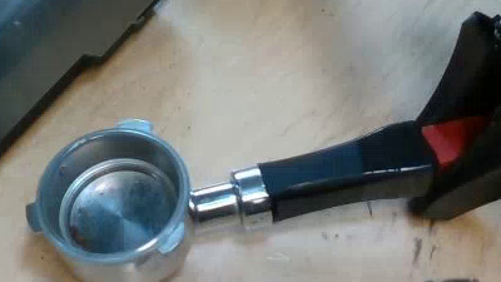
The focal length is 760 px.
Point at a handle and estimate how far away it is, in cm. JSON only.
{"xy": [388, 163], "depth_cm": 30.6}
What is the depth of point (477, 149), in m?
0.299
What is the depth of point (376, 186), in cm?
30.7
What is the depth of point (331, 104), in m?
0.374
